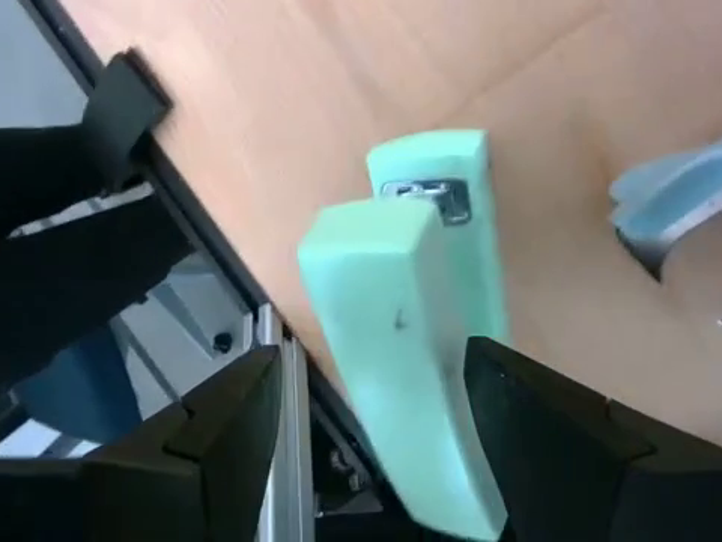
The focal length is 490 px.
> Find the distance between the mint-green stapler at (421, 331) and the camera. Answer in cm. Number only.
10.4
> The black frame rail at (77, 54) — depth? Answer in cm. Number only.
18.2
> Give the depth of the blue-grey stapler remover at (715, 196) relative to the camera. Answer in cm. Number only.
9.9
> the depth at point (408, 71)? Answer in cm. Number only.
13.2
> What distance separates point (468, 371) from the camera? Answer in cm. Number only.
10.6
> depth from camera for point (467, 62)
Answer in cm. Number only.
12.5
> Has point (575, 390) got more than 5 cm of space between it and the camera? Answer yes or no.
yes
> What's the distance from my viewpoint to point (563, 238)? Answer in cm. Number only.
13.5
